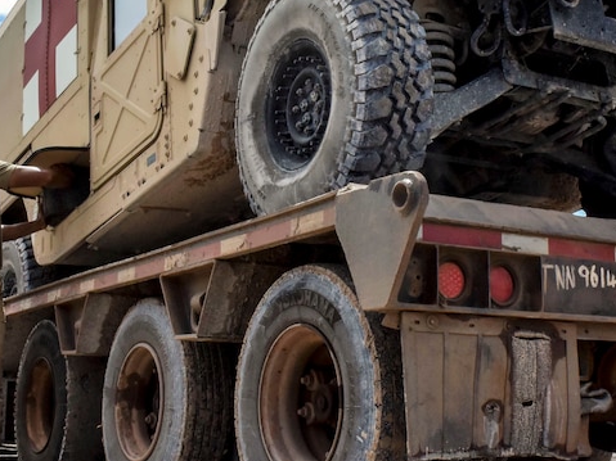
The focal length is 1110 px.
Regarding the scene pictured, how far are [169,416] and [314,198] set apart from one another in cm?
189

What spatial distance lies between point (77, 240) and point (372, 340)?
3619 mm

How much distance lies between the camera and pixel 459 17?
5.15 metres

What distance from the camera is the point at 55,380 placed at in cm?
718

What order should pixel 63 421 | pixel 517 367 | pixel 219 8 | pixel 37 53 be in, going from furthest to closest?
pixel 37 53 > pixel 63 421 > pixel 219 8 > pixel 517 367

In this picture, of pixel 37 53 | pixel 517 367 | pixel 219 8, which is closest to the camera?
pixel 517 367

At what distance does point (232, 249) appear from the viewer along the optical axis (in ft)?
15.9

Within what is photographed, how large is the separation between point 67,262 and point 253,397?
336 cm

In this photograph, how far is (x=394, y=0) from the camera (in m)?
4.43

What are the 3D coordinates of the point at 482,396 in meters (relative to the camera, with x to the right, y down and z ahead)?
(0.62, 0.59, 3.95)

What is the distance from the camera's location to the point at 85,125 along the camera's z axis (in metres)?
7.29

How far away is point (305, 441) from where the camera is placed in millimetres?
4700

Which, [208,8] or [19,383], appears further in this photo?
[19,383]

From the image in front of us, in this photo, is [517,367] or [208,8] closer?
[517,367]

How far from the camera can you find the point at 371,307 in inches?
150

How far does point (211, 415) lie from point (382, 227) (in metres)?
2.08

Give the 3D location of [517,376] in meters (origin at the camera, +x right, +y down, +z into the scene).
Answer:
(0.76, 0.53, 4.02)

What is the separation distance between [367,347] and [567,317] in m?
0.77

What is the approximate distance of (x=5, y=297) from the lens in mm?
8873

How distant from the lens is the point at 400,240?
3.69 meters

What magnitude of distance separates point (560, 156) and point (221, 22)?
1.77m

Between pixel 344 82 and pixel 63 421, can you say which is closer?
pixel 344 82

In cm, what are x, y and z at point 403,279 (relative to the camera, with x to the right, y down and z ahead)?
(32, 17, 378)
